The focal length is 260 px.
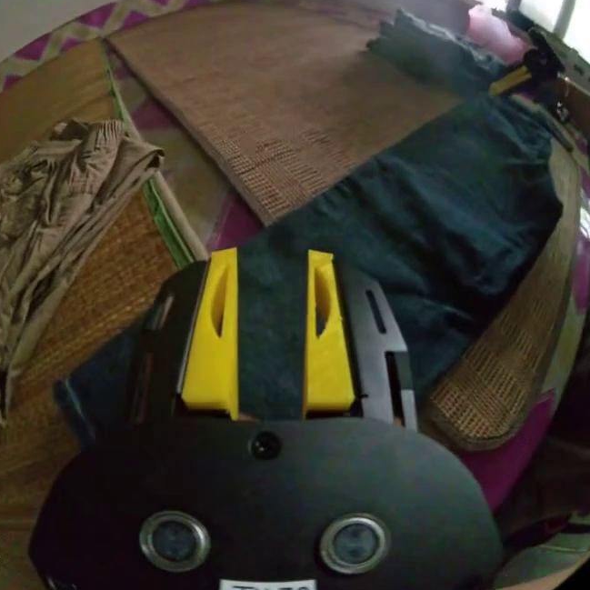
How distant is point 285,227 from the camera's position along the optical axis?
1.237 ft

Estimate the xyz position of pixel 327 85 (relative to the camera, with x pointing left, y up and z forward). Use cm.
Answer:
(-10.3, 57.1, 55.3)

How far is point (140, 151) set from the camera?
1.147ft

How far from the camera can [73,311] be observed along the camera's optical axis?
0.946 ft

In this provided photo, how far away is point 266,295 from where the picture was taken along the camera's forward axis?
0.337m

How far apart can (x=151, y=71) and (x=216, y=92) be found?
0.362 m

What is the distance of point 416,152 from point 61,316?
2.399 feet

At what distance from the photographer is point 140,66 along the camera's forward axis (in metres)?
0.574

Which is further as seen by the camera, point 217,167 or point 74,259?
point 217,167

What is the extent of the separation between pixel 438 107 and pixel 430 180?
37.6 centimetres

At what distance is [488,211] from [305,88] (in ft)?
1.775

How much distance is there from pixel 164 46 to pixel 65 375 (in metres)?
1.237

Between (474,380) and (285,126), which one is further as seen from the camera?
(285,126)

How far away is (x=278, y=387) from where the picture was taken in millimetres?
298

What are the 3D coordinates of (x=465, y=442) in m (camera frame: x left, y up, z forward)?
(-0.239, -0.216, 0.292)

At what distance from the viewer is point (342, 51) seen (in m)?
0.670

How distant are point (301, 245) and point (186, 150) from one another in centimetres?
32.6

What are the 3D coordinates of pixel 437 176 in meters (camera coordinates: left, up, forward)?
(-0.301, 0.230, 0.447)

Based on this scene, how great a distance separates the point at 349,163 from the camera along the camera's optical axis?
0.441 meters

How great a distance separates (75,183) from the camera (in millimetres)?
300
